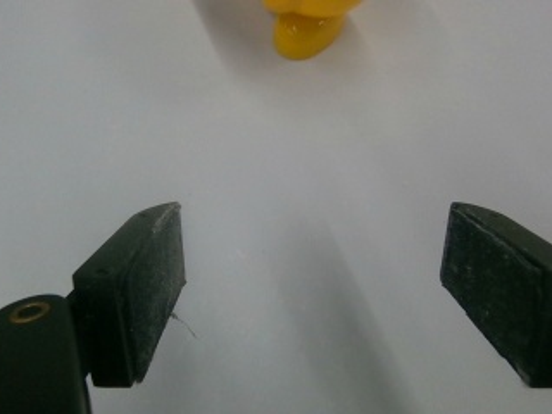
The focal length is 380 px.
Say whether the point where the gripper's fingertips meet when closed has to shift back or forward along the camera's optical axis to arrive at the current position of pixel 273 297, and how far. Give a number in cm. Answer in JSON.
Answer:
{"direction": "forward", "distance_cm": 3.5}

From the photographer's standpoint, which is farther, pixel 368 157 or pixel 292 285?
pixel 368 157

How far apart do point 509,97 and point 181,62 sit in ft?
0.551

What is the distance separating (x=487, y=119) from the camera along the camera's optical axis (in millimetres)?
177

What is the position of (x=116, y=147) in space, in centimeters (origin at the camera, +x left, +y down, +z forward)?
(7.6, -2.8, 18.0)

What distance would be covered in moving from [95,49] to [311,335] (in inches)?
7.38

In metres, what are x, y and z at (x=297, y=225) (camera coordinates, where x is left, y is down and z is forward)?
(-0.009, 0.008, 0.159)

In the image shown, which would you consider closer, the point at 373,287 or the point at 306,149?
the point at 373,287

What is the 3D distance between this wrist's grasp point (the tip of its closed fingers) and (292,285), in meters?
0.045

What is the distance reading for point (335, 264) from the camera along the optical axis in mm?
152

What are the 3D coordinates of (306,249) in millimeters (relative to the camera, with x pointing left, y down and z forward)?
(-13, 17, 155)

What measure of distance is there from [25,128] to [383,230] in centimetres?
17.8

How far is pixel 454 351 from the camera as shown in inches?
5.38

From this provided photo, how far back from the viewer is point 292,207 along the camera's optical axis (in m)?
0.163

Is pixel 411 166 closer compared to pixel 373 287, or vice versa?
pixel 373 287

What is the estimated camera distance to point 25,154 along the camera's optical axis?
0.180 metres

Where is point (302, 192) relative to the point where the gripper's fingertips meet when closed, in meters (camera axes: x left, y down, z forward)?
(-0.001, -0.013, 0.053)

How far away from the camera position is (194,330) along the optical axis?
0.473 feet

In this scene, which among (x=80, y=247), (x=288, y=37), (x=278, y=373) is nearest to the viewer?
(x=278, y=373)

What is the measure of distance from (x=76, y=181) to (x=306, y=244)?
0.108m

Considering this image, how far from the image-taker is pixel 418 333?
0.139 meters

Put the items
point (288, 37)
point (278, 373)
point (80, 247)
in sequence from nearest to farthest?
1. point (278, 373)
2. point (80, 247)
3. point (288, 37)

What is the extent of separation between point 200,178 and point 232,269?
45 millimetres

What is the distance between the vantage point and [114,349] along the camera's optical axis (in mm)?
69

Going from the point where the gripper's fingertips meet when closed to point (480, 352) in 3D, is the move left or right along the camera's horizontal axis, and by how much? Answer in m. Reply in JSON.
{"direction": "right", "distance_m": 0.064}

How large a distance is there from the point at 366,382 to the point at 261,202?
8.2cm

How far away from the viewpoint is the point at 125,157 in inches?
6.98
